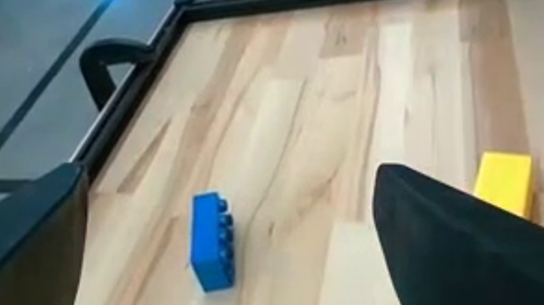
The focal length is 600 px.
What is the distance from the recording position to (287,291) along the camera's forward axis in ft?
1.368

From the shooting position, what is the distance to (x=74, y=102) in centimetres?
253.3

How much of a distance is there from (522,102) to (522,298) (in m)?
0.465

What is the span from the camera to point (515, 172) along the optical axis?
409 millimetres

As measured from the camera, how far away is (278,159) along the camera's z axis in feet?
1.700

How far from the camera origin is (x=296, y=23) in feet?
2.263

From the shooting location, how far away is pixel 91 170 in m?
0.553

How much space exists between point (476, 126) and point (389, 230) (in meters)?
0.416

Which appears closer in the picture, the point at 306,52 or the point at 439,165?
the point at 439,165

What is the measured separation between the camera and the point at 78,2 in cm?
345.2

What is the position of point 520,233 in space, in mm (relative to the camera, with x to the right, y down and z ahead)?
(31, 10, 82)

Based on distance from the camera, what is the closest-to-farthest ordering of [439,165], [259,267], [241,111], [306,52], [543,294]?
[543,294] → [259,267] → [439,165] → [241,111] → [306,52]

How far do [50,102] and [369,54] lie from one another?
7.440 feet

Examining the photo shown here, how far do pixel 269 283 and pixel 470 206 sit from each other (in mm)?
345

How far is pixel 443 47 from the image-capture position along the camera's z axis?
0.587m

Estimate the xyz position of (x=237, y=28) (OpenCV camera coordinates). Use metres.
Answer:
(-0.042, -0.149, 0.714)

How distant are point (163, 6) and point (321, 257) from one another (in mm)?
2855

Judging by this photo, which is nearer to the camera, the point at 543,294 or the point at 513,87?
the point at 543,294

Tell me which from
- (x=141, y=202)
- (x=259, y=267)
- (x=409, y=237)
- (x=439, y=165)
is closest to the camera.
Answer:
(x=409, y=237)

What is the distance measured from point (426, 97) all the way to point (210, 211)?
0.221m

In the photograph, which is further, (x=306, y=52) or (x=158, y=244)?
(x=306, y=52)

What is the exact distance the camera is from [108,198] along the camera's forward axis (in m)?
0.530

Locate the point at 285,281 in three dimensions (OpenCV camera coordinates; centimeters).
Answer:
(0.7, 8.7, 42.2)
